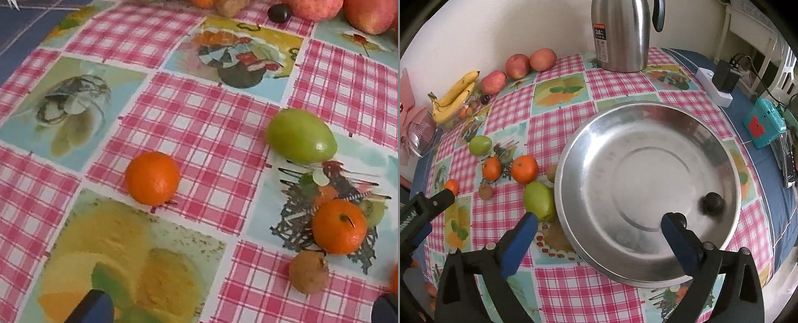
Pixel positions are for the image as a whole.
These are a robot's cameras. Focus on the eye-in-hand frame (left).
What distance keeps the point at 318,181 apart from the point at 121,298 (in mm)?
164

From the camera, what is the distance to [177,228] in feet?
0.665

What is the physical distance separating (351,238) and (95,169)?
187 millimetres

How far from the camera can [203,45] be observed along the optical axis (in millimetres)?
304

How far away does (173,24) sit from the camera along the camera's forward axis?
32.8 centimetres

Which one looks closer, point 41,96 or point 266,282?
point 266,282

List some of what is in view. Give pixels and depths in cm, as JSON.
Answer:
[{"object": "smooth green oval fruit", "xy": [300, 137], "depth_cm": 20.7}, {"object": "round orange tangerine", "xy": [152, 178], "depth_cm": 19.3}, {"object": "pink gingham cloth", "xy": [194, 129], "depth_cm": 24.7}, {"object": "small brown fuzzy fruit", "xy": [308, 273], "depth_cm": 16.4}]

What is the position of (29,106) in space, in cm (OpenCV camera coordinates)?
(-16.5, -5.7, 26.8)

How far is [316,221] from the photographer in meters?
0.184

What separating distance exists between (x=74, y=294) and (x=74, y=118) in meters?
0.148

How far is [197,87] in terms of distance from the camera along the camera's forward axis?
0.273 metres

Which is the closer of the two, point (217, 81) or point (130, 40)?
point (217, 81)

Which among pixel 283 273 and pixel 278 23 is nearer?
pixel 283 273

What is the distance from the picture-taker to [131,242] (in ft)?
0.647

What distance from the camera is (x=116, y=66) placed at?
0.290 meters

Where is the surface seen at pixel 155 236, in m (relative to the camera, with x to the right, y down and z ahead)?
(-0.029, 0.049, 0.200)

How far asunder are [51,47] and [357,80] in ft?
1.104

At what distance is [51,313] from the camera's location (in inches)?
6.71
